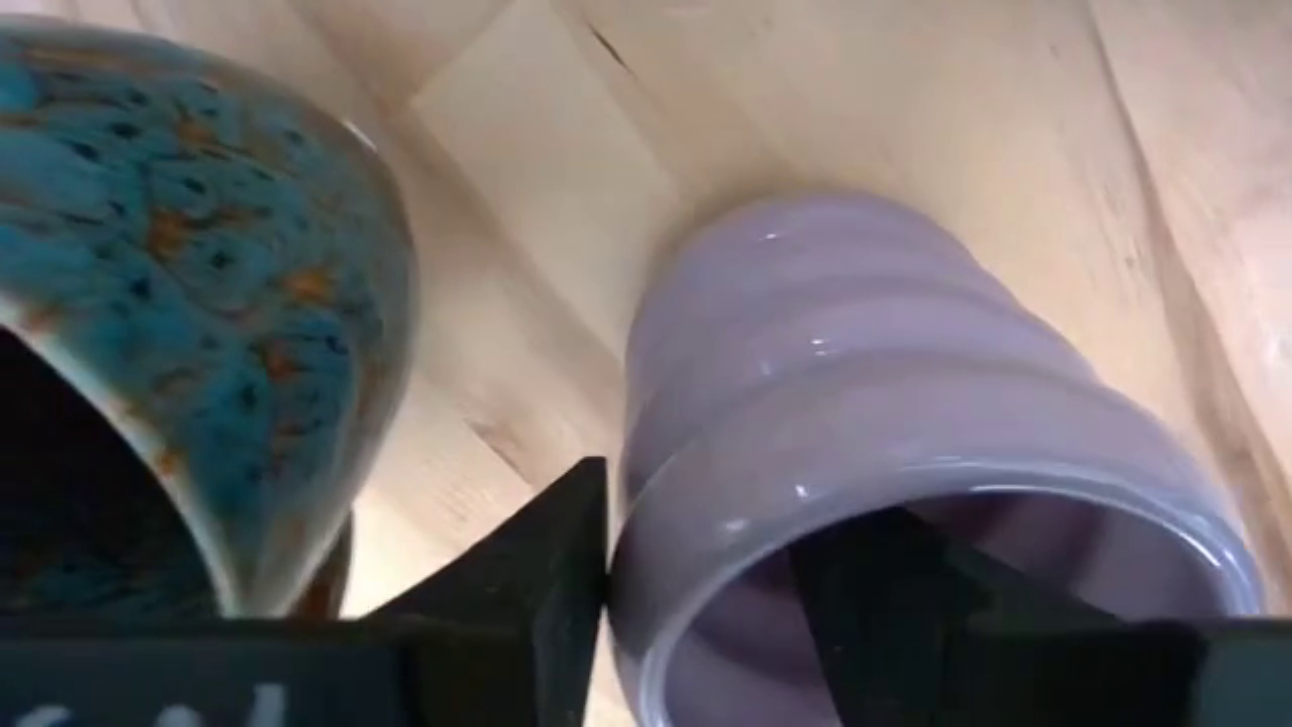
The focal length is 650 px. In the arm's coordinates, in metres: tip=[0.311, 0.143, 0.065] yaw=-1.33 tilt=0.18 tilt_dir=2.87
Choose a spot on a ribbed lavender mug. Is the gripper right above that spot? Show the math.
Ribbed lavender mug: at (869, 384)
Going straight down, the gripper lands at: (704, 479)
Gap right in the image ≈ 0.021 m
Gap up in the image ≈ 0.026 m
Image right, in the arm's axes = (cos(yaw), sin(yaw)) = (cos(-1.33), sin(-1.33)) = (0.238, -0.971)
Image up, in the arm's axes = (-sin(yaw), cos(yaw)) = (0.971, 0.238)
Move = gap right · image right + gap up · image up = 0.021 · (0.238, -0.971) + 0.026 · (0.971, 0.238) = (0.030, -0.014) m
Target = tip + move = (0.311, 0.143) + (0.030, -0.014) = (0.341, 0.129) m
Distance to move = √(0.030² + (-0.014)²) = 0.033 m
Lined up (within 0.02 m)? 0.033 ≥ 0.02, so no
